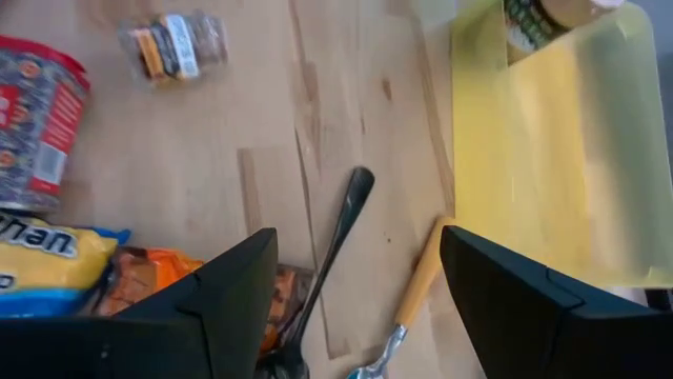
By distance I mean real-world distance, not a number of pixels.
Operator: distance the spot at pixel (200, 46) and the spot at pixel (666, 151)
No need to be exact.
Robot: Approximately 40 cm
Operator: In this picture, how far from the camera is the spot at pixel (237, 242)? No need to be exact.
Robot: Approximately 23 cm
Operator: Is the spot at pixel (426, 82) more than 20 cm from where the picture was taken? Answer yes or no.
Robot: Yes
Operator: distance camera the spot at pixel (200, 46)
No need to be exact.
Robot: Approximately 20 cm
